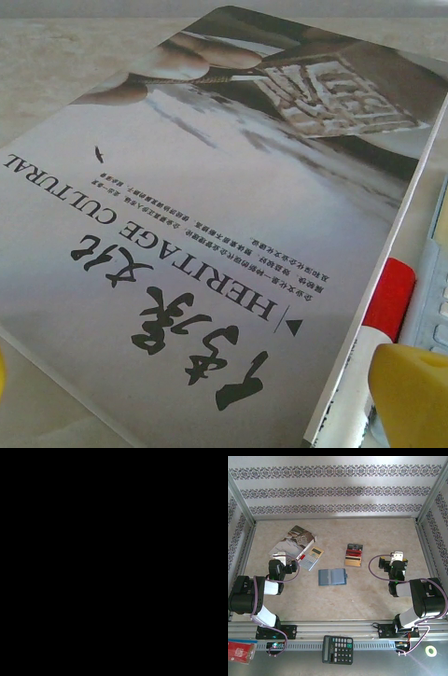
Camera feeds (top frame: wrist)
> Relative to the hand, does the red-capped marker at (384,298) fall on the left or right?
Easy: right.
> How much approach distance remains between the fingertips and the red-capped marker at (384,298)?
2.1 in from the fingertips.
